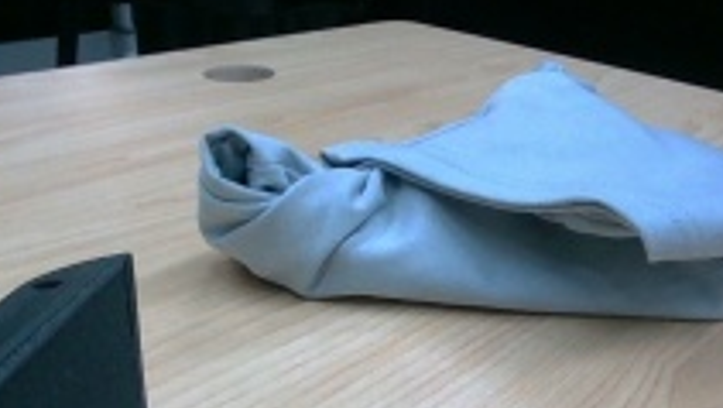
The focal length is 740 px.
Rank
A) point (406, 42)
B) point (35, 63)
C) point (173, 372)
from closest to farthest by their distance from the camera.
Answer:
point (173, 372), point (406, 42), point (35, 63)

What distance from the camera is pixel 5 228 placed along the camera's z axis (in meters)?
0.30

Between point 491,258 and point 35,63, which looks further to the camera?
point 35,63

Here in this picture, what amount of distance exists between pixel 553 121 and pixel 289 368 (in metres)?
0.13

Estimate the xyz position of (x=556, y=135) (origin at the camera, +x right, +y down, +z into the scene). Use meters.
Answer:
(0.070, -0.024, 0.263)

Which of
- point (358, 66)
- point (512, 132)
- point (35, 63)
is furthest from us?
point (35, 63)

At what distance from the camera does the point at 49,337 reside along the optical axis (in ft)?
0.25

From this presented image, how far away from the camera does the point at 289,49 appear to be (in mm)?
615

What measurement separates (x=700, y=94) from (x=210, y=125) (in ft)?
1.12

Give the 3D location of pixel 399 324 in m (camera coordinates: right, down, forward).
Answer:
(0.013, 0.039, 0.240)

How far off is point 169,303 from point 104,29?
5.980ft

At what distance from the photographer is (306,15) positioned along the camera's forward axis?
3.714 ft

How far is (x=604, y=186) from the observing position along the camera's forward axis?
220 mm

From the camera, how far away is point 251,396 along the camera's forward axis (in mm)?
206

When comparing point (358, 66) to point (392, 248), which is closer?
point (392, 248)

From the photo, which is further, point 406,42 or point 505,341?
point 406,42

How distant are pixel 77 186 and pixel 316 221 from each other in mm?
151

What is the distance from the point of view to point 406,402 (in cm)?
20.4

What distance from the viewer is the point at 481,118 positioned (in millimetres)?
281

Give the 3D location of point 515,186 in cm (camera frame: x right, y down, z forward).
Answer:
(4.9, -0.5, 23.3)

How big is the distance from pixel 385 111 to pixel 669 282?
9.79 inches

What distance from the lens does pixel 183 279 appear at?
26.5 centimetres

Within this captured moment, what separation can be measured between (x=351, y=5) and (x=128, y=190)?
0.83m
